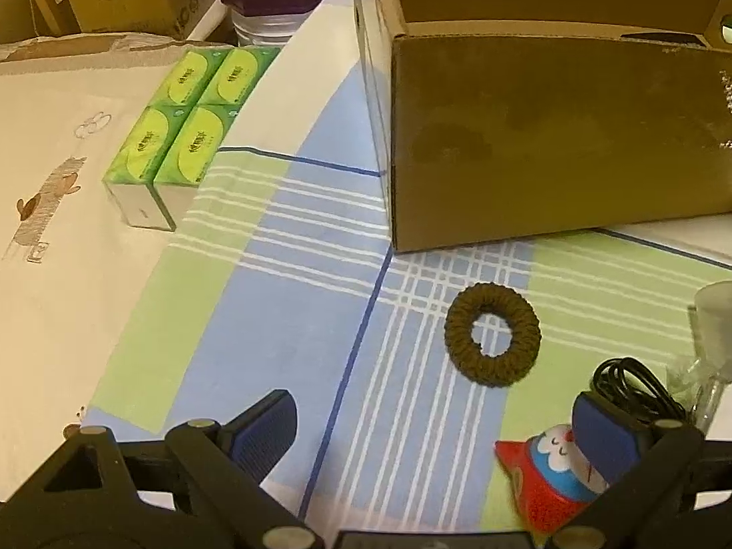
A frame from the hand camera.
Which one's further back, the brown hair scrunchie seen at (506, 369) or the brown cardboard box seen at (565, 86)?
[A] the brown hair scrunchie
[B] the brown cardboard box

[A]

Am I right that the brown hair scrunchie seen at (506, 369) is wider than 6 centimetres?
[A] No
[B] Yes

[A]

